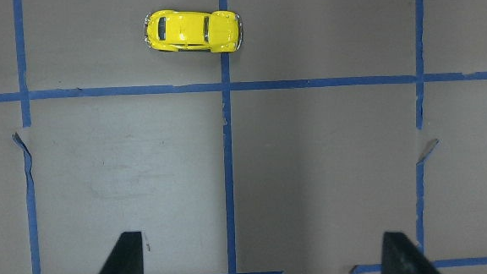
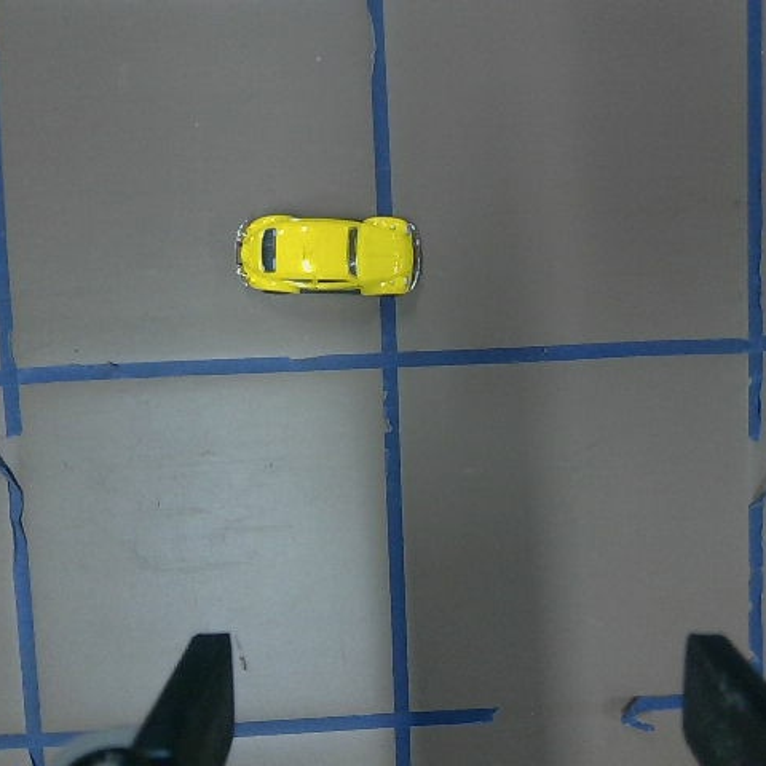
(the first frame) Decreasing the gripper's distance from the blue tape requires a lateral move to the left.
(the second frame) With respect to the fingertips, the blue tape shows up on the left side of the frame.
